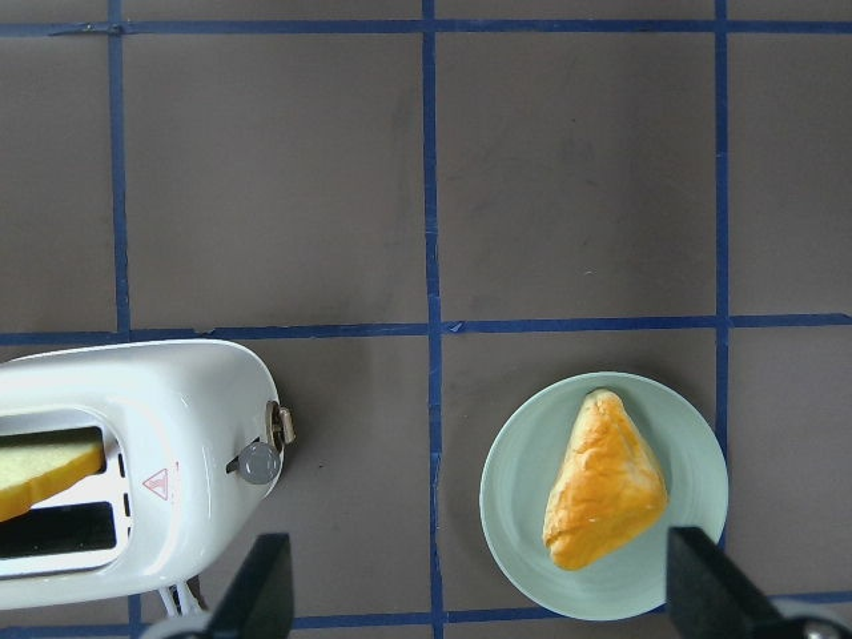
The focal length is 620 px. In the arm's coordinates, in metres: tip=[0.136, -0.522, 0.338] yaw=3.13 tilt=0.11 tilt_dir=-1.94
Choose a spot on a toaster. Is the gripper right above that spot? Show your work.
Toaster: at (135, 401)
Where the gripper would land: (429, 396)
Gap right in the image ~ -0.163 m
Gap up in the image ~ 0.019 m
Image right, in the arm's axes = (cos(yaw), sin(yaw)) = (cos(3.13), sin(3.13)) = (-1.000, 0.012)
Image up, in the arm's axes = (-sin(yaw), cos(yaw)) = (-0.012, -1.000)
Move = gap right * image right + gap up * image up = -0.163 * (-1.000, 0.012) + 0.019 * (-0.012, -1.000) = (0.163, -0.021) m
Goal = tip + move = (0.136, -0.522) + (0.163, -0.021) = (0.299, -0.543) m
Distance to move = sqrt(0.163**2 + (-0.021)**2) = 0.164 m
Lined up (within 0.02 m)? 0.164 >= 0.02, so no
